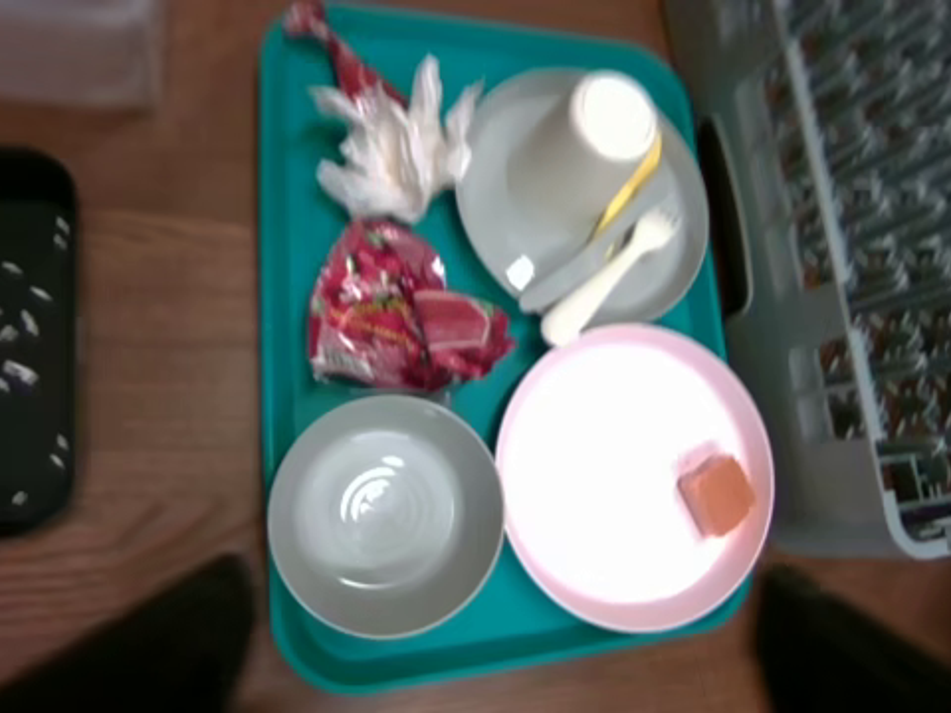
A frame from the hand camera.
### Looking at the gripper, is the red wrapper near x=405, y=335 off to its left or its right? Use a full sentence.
The lateral correction needed for the red wrapper near x=405, y=335 is to the left.

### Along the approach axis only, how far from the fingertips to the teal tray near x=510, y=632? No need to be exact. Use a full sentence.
Looking down the gripper's axis, the fingertips are behind the teal tray near x=510, y=632 by 8 inches.

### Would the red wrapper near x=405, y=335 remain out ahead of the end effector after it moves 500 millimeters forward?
no

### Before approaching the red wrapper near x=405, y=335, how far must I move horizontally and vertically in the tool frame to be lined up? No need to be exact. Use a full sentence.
The alignment correction needed for the red wrapper near x=405, y=335 in gripper coordinates is 2 inches left and 3 inches down.

